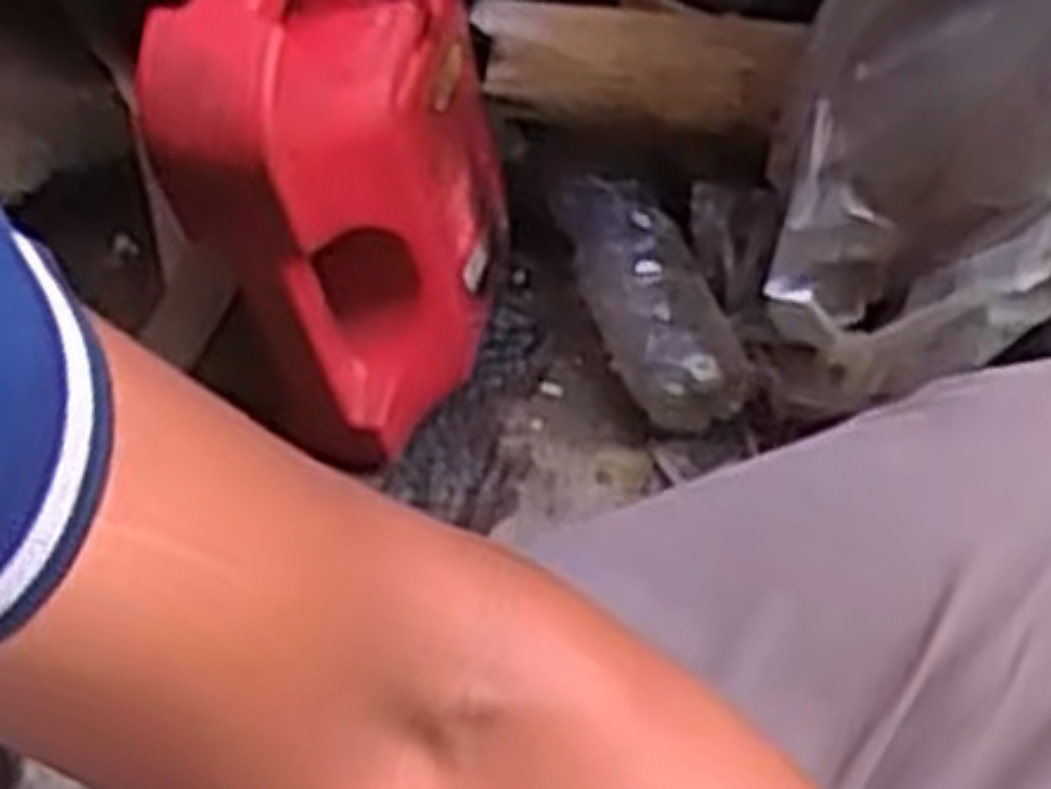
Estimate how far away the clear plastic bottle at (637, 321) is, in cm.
104.0
